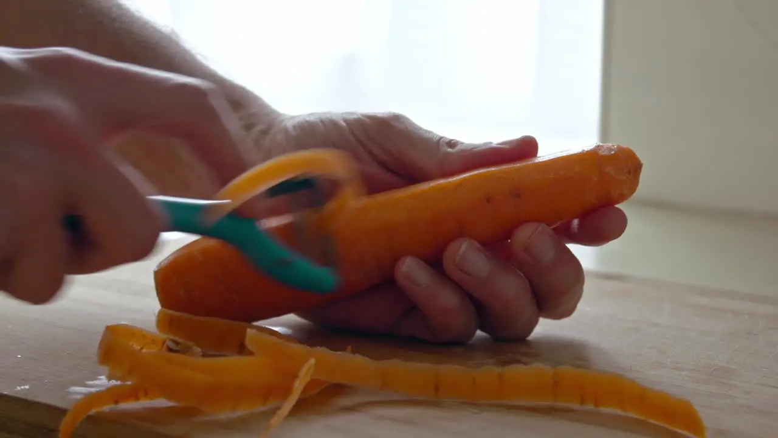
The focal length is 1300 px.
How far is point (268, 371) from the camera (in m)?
0.44
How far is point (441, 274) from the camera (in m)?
0.52
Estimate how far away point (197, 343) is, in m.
0.50
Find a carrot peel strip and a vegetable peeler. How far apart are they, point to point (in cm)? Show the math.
Carrot peel strip: at (290, 171), depth ≈ 45.8 cm
Vegetable peeler: at (247, 238), depth ≈ 45.7 cm
Offset in the image plane ≈ 2.8 cm
Depth offset = 45.8 − 45.7 = 0.1 cm
Straight-line distance = √(offset in the image plane² + depth offset²) = √(2.8² + 0.1²) = 2.8 cm
